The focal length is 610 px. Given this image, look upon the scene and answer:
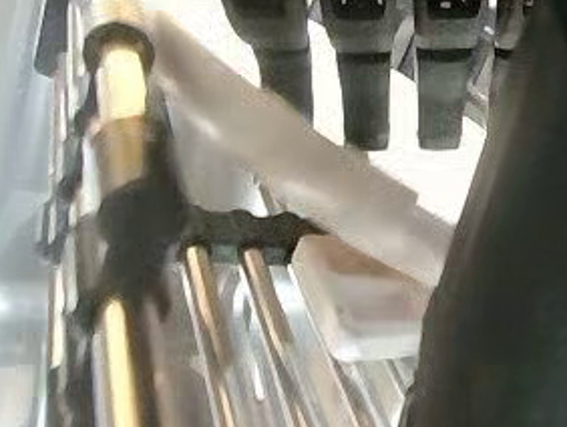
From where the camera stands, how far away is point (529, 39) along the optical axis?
55 mm

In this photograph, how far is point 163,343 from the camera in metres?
0.105

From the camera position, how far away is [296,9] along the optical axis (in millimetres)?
130

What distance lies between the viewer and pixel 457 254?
0.066 m

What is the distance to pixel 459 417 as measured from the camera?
69 mm

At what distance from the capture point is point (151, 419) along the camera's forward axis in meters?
0.093

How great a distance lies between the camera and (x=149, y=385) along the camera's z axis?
9.8 cm

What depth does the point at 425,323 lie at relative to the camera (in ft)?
0.246
